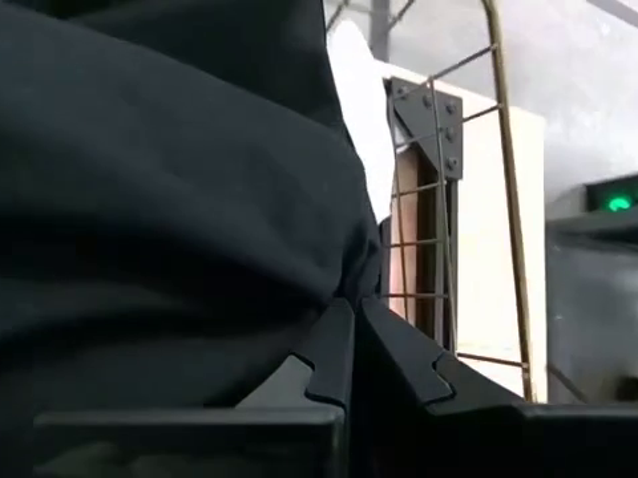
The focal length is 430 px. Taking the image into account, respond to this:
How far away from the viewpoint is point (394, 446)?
71 mm

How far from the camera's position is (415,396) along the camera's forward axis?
0.200 feet

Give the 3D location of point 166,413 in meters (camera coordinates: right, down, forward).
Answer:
(-0.012, 0.014, 0.035)

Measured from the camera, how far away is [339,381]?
2.52 inches

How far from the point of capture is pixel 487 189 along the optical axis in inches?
13.20

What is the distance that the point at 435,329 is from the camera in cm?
28.8

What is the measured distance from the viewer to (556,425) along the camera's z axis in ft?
0.115

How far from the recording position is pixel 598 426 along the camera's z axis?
3.5 centimetres

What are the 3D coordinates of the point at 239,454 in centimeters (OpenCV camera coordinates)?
(-0.7, 1.8, 3.6)

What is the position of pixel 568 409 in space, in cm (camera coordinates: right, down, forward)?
(2.1, 1.4, 3.5)

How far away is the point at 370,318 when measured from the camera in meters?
0.090

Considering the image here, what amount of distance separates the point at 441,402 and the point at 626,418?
0.025 m

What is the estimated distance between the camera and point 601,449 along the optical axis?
36 millimetres
